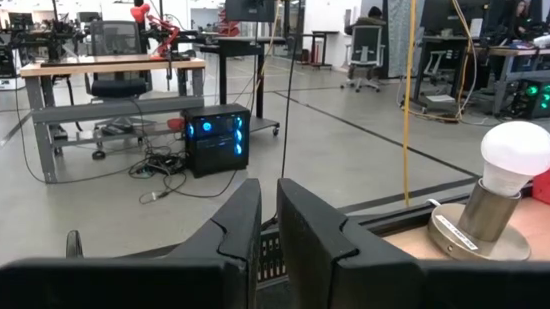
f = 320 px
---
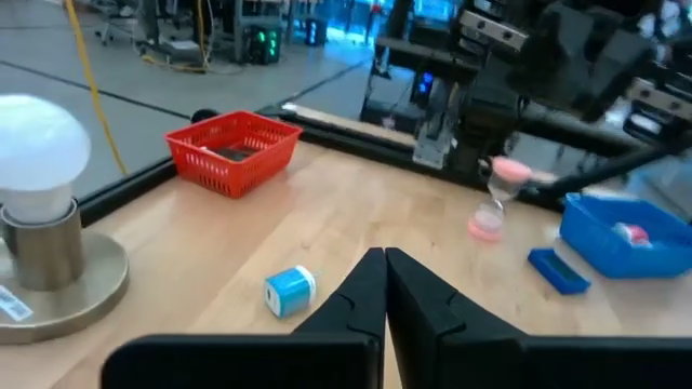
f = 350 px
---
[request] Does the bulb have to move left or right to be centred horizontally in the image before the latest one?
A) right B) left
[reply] B
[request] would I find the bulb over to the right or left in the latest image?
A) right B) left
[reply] B
